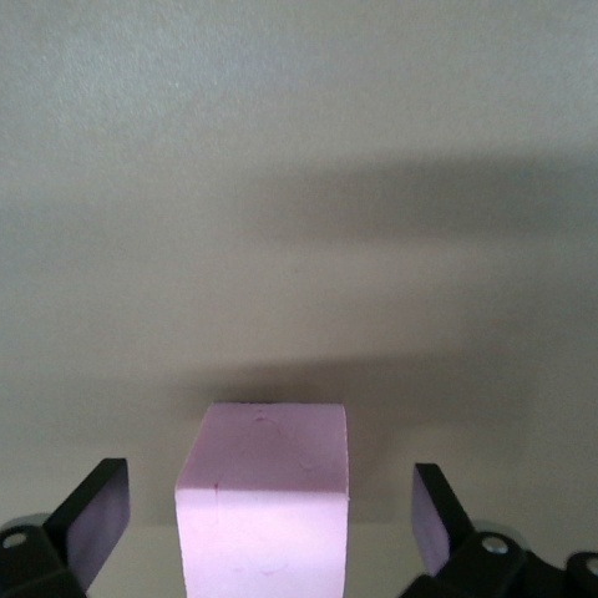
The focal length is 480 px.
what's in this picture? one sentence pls A pale pink block sits on a plain greyish surface with soft shadows, between the black fingers of a gripper.
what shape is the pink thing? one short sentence It's box-shaped, roughly a cube.
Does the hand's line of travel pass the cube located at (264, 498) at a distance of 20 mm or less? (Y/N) Y
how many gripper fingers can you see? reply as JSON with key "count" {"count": 2}
